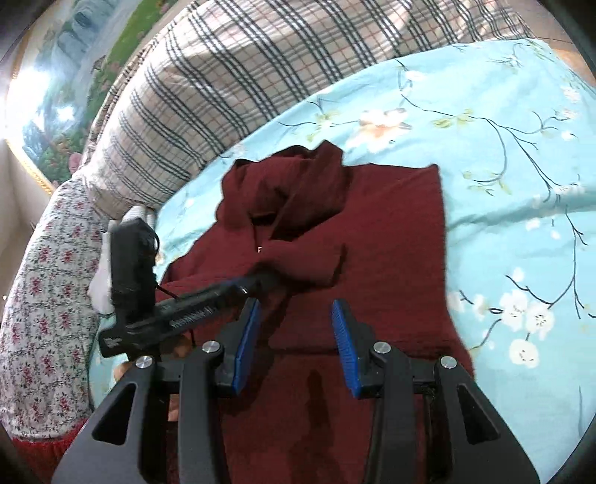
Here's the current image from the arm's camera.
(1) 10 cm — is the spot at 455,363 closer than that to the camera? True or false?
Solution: true
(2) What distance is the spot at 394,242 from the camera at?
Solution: about 17.4 cm
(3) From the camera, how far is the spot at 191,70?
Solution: about 33.8 cm
